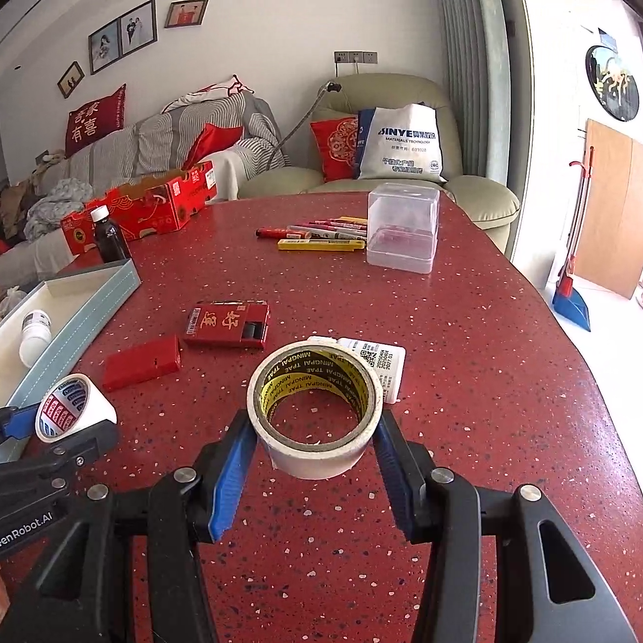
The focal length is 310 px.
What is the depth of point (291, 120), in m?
1.515
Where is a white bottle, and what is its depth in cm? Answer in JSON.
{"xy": [384, 358], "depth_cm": 15.9}
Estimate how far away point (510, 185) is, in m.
1.024
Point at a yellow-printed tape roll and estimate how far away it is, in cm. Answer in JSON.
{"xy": [299, 367], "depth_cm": 12.1}
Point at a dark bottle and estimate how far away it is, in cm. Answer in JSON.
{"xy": [109, 240], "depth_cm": 31.9}
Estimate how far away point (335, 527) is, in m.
0.122
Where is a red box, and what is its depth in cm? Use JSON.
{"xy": [219, 322], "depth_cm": 22.5}
